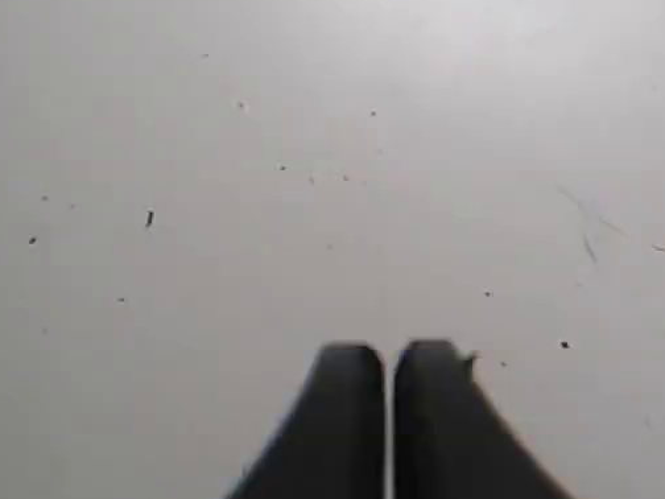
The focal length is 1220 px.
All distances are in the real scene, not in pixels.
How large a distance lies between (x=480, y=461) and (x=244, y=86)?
21.2 centimetres

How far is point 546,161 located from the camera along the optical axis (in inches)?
11.42

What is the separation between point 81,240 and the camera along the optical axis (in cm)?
28.6

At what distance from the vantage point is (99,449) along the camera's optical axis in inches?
10.95

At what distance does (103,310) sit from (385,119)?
8.0cm

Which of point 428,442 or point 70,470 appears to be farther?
point 70,470

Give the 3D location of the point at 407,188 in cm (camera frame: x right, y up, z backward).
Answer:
(1.8, 1.5, -28.9)

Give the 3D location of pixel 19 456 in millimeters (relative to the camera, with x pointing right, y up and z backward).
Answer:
(-69, -46, -278)

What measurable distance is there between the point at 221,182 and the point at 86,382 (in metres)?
0.055

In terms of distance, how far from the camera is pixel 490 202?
0.288m

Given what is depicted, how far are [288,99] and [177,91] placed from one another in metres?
0.027

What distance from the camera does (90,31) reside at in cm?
29.6

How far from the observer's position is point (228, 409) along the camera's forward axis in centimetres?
28.0

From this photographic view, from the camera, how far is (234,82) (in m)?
0.293

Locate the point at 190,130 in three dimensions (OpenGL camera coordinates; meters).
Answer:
(-0.034, 0.028, -0.291)

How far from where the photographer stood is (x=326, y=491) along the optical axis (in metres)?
0.087

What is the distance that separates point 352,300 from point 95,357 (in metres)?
0.060

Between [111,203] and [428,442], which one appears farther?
[111,203]

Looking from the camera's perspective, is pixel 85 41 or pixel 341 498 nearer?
pixel 341 498

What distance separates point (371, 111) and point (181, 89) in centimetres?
4.6

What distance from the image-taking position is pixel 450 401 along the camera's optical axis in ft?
0.333
